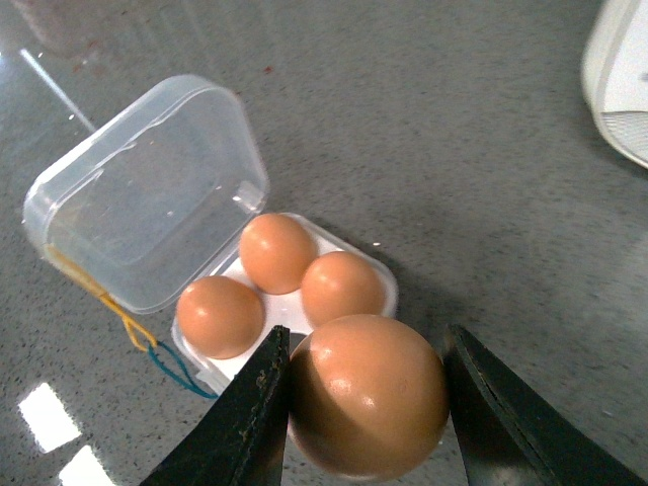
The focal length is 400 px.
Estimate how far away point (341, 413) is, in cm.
8.5
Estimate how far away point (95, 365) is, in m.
0.260
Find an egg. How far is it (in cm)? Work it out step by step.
Location: (368, 419)
Endpoints: (290, 397), (448, 397)
Size in pixels = 448 - 290 = 158 px
Actual size ≈ 3.6 cm
Depth = focal length × actual size / size in pixels = 400 × 3.6 / 158 = 9.1 cm
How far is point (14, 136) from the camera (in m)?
0.449
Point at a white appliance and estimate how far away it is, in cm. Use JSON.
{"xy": [615, 60], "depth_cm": 20.8}
